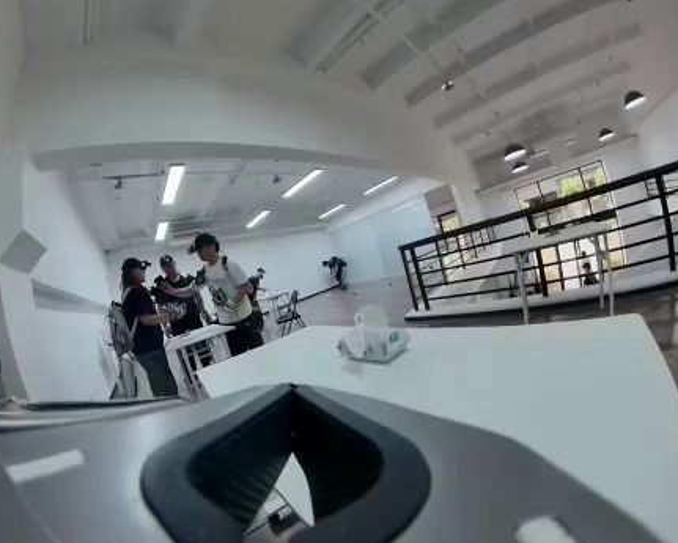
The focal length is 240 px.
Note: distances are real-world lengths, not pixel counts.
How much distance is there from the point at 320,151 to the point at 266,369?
199.6 cm

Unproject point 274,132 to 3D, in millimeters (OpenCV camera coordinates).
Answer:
(-495, -1144, 1734)

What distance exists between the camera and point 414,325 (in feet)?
9.247

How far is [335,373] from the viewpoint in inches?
21.40

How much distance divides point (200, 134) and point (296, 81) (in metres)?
1.382

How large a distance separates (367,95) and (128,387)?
14.045 feet

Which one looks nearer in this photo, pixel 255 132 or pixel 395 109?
pixel 255 132

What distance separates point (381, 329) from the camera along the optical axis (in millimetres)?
577

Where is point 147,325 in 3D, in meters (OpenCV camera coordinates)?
(-1.434, 0.417, 1.412)

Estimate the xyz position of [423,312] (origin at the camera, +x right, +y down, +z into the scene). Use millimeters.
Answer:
(1026, 486, 2835)

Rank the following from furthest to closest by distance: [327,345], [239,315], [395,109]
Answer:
[395,109]
[239,315]
[327,345]

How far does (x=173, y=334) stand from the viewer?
1.858 meters

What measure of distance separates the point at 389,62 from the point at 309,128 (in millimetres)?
1877

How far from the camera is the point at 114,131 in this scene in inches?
35.15

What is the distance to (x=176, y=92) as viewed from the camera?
46.89 inches

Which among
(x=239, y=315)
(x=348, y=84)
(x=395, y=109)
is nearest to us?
(x=239, y=315)

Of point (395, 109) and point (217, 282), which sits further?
point (395, 109)

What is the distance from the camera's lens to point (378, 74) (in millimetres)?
2800

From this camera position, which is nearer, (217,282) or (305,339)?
(305,339)

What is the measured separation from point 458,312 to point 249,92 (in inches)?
119.77

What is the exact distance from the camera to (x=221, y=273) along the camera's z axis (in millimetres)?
1758

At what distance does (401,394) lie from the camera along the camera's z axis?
40.2 cm

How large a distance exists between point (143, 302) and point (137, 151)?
112.5 cm
